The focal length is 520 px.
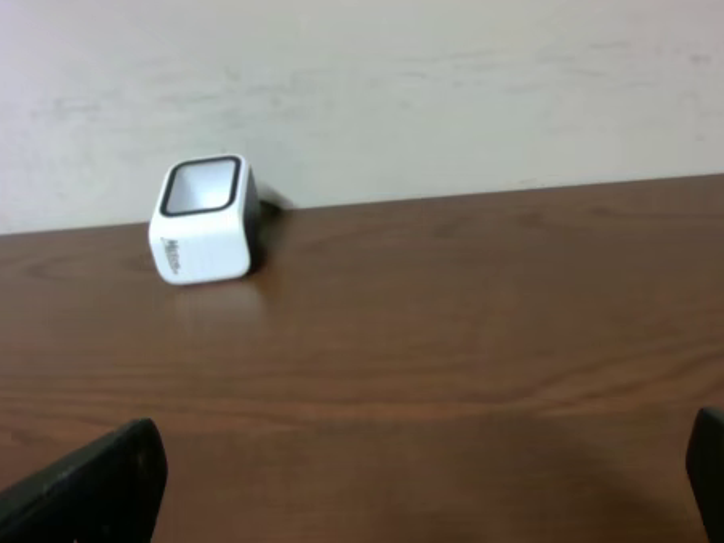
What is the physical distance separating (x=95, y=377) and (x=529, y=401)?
12.46 inches

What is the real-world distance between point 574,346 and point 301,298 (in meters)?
0.227

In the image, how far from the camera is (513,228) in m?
0.500

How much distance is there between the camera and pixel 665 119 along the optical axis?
1.700 ft

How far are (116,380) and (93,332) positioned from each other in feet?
0.273

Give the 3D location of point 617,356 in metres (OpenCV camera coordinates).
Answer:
(0.168, 0.056, 0.325)

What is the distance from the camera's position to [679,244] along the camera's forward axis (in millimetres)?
424

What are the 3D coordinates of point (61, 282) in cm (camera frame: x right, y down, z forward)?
(-30.1, 1.1, 55.6)

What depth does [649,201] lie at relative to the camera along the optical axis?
502mm

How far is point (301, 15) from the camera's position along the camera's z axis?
51.9 cm

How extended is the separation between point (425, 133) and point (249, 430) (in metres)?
0.365

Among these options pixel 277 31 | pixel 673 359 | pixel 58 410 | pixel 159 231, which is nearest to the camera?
pixel 673 359

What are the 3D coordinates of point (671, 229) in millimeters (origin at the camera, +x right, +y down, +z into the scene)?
(284, -38, 447)

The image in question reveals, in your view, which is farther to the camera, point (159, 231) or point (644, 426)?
point (159, 231)

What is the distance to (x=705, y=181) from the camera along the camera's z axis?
1.697ft

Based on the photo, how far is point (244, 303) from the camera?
1.518 feet

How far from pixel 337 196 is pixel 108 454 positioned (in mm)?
541

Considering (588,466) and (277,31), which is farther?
(277,31)

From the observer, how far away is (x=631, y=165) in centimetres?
54.7

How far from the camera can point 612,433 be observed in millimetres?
275

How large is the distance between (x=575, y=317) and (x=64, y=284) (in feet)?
1.613

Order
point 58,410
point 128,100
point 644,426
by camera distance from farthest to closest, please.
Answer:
point 128,100 > point 58,410 > point 644,426

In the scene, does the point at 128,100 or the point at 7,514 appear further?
the point at 128,100
